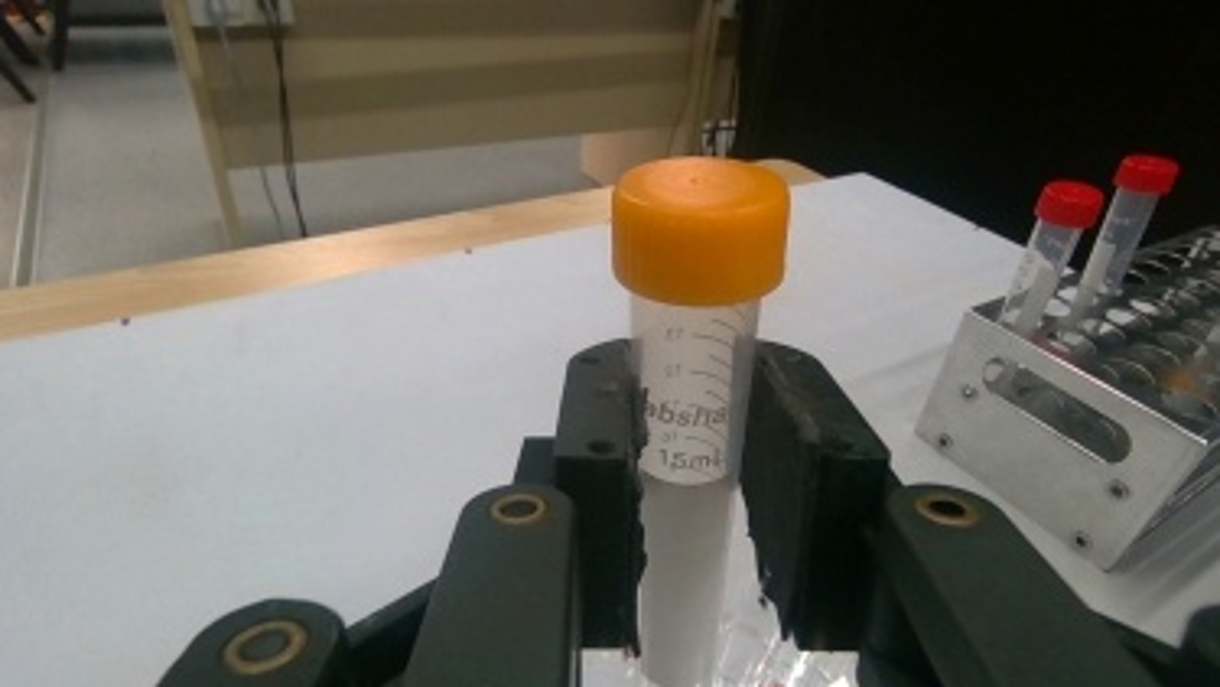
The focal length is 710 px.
The nearer to the camera, of the orange cap at (701, 229) and the metal rack at (1065, 441), is the orange cap.
The width across the orange cap at (701, 229) works out to 1.9 cm.
